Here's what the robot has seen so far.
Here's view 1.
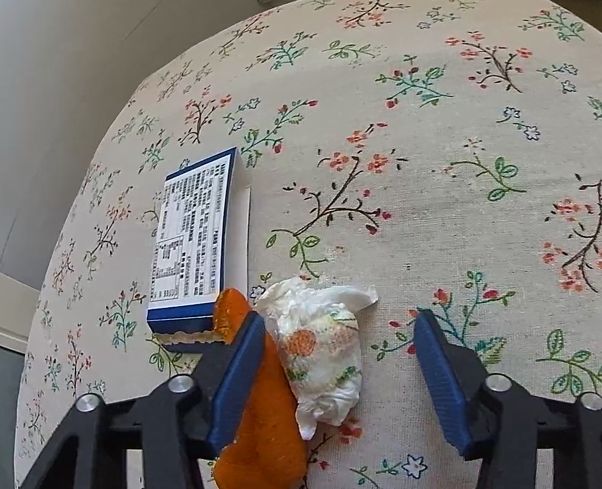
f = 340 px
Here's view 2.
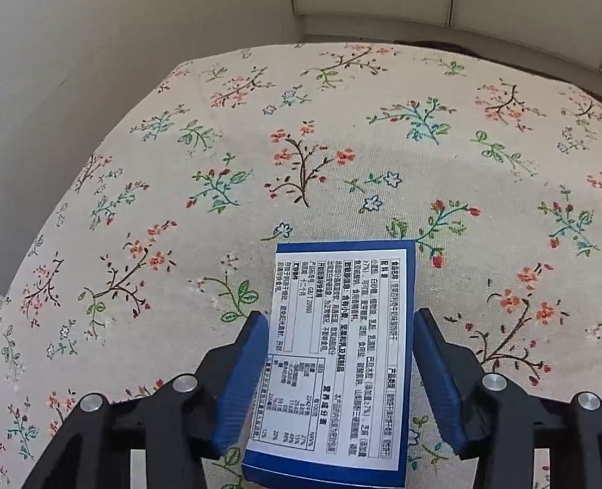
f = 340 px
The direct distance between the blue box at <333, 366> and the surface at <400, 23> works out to 812 mm.
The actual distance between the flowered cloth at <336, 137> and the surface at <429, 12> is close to 653 mm.
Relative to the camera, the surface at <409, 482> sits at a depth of 105 mm.
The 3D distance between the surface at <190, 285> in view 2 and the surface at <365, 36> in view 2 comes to 811 mm.
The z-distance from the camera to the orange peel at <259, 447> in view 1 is 103 mm.
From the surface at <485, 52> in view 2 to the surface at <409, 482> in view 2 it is 839 mm.
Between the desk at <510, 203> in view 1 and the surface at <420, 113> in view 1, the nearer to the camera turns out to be the desk at <510, 203> in view 1.
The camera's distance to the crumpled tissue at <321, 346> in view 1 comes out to 109 mm.
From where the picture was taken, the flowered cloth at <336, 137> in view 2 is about 187 mm away.
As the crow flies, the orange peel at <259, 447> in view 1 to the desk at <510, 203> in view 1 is 136 mm.
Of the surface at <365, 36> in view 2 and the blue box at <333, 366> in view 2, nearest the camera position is the blue box at <333, 366> in view 2.
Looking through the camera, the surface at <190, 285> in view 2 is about 164 mm away.
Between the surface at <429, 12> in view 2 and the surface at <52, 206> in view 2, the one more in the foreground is the surface at <52, 206> in view 2.
